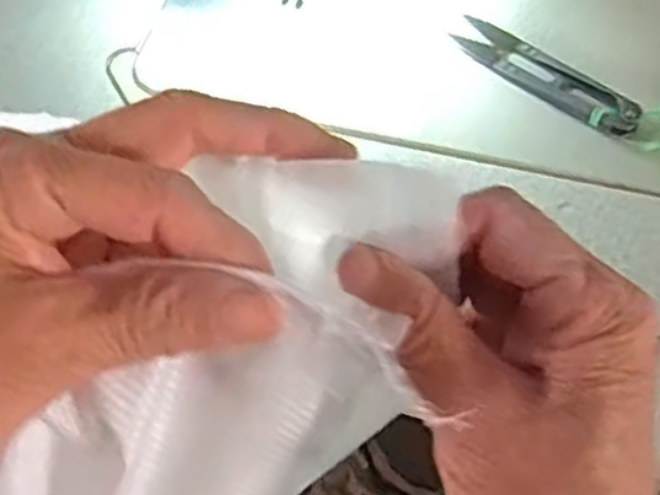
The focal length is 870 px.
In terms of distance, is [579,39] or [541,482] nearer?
[541,482]

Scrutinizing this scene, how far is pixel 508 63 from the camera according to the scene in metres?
0.401

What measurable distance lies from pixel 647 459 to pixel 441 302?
6.1 cm

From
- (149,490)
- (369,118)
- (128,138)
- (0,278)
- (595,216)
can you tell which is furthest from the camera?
(369,118)

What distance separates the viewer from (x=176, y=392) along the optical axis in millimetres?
230

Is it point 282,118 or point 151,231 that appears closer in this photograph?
point 151,231

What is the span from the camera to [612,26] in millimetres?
411

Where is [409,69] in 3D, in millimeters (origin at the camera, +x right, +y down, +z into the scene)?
(37, -84, 406)

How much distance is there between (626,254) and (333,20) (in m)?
0.180

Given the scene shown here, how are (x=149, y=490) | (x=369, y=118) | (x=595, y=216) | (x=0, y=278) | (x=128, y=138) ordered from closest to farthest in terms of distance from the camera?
(x=0, y=278) < (x=128, y=138) < (x=149, y=490) < (x=595, y=216) < (x=369, y=118)

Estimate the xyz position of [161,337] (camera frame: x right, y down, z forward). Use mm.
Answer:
(-39, 21, 200)

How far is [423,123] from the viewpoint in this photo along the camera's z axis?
392 mm

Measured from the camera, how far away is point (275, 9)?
0.428m

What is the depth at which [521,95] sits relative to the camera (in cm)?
39.0

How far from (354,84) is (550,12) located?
0.335 feet

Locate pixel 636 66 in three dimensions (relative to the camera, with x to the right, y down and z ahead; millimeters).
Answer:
(139, -82, 393)

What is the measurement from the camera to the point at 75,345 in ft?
0.632

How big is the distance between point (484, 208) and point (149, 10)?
0.877 ft

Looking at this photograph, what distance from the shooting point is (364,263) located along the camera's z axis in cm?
23.2

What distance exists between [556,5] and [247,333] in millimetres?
288

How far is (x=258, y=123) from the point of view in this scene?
0.225 metres

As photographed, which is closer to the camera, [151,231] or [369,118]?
[151,231]
